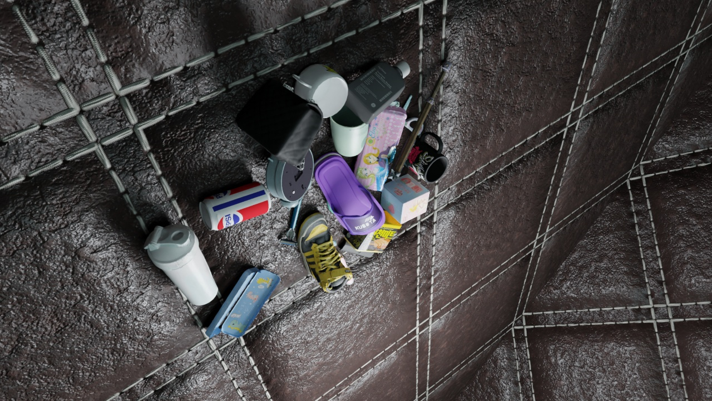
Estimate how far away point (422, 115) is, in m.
1.241
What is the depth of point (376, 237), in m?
1.376
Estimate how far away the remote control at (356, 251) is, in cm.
146.7
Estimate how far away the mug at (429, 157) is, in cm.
133.5
